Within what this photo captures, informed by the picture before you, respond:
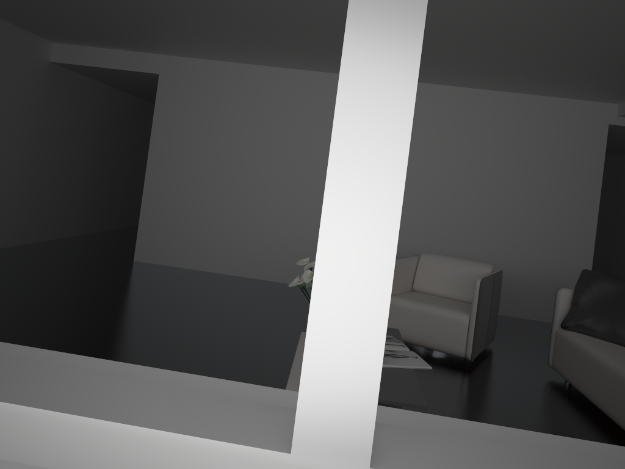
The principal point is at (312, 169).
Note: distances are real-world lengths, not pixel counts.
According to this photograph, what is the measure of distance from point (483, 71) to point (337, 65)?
1.53 m

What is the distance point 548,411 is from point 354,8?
11.4 feet

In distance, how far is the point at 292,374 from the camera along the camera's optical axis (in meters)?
2.48

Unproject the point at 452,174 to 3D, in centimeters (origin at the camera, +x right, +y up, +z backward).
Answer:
(159, -5, -611)

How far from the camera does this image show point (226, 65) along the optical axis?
21.0 ft

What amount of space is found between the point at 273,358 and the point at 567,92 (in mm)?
4213

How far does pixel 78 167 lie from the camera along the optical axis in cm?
758

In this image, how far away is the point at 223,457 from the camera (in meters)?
0.55

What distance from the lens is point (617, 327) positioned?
3652 millimetres

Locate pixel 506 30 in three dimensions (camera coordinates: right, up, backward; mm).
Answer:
(1435, 1030, -3981)

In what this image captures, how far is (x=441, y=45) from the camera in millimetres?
4576

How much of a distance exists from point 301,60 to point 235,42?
2.62 feet

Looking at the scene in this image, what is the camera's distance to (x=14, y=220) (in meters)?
6.32

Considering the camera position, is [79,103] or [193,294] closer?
[193,294]

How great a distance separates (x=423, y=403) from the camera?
2.33 meters

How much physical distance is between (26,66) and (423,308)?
203 inches

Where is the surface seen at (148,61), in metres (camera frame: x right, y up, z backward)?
(-1.98, 1.31, -6.50)

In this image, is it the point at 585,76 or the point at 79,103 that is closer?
the point at 585,76

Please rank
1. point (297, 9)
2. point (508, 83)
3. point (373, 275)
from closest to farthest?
point (373, 275) → point (297, 9) → point (508, 83)

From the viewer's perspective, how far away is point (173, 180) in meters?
6.42

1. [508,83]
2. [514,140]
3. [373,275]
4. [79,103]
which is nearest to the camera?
[373,275]

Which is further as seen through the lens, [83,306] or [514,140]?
[514,140]

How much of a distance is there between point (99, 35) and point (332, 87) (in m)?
2.65
